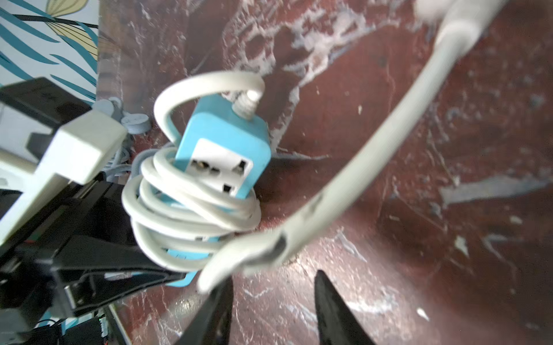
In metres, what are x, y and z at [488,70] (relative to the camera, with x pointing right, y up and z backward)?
(0.099, 0.042, -0.089)

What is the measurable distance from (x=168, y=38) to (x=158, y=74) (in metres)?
0.051

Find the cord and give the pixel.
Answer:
(191,206)

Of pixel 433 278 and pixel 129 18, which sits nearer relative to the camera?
pixel 433 278

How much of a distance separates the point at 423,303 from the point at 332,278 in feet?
0.163

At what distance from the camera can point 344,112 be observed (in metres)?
0.128

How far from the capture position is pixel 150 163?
0.112 meters

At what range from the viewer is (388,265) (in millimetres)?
113

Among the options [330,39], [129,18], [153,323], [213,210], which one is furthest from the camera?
[129,18]

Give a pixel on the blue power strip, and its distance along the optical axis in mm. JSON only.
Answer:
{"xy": [222, 141], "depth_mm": 105}

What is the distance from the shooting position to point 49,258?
11.5cm

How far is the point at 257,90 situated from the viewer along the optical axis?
9.9 centimetres

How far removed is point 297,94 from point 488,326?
15.7 cm

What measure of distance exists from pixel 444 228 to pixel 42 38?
86.1 centimetres

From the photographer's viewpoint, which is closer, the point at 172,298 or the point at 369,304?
the point at 369,304

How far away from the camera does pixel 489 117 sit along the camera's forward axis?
0.290 ft

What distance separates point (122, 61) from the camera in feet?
1.299

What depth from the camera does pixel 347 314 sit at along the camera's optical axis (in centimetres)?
6.7

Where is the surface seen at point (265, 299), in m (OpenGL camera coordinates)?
(-0.006, -0.106, -0.169)
